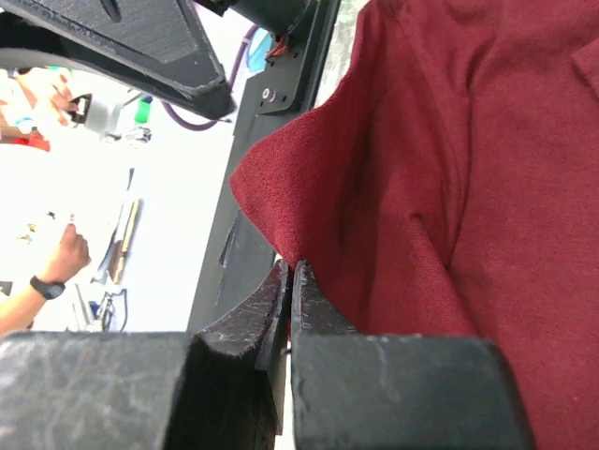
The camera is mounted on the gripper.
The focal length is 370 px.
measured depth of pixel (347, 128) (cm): 18.1
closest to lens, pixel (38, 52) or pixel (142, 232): pixel (38, 52)
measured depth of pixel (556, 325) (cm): 14.1
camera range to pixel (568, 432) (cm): 13.1
